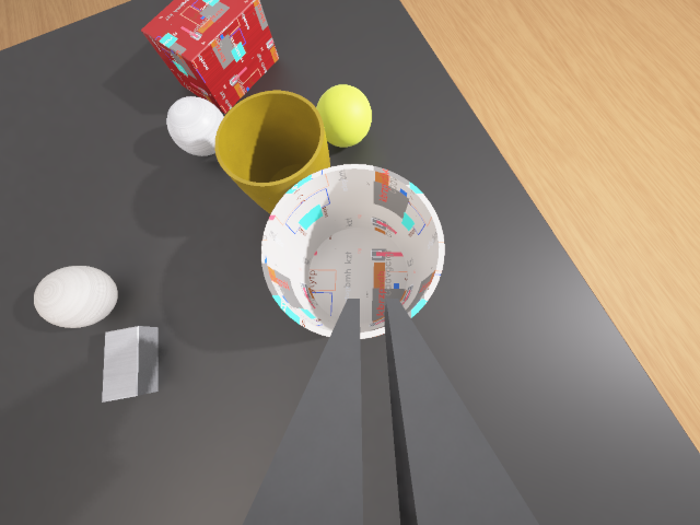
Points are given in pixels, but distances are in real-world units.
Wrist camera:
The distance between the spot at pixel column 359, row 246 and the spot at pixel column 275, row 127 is 13.3 centimetres.
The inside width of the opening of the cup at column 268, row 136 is 7.9 centimetres.
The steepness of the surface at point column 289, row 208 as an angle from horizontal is 89°.
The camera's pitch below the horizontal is 74°.
